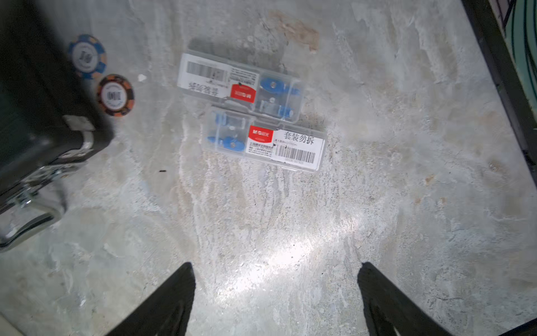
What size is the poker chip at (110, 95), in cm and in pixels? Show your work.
Physical size ~ 4.0 cm
Opposite edges: (97, 96), (133, 94)
Size in the image = sqrt((133 - 97)**2 + (96 - 94)**2) = 36 px
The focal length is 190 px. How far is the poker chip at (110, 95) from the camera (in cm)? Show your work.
Depth = focal length * physical size / size in the image = 190 * 4.0 / 36 = 21.1 cm
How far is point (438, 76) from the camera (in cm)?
19.7
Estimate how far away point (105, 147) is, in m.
0.201
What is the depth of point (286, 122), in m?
0.191
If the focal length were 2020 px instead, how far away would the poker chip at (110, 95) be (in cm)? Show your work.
Depth = focal length * physical size / size in the image = 2020 * 4.0 / 36 = 224.4 cm
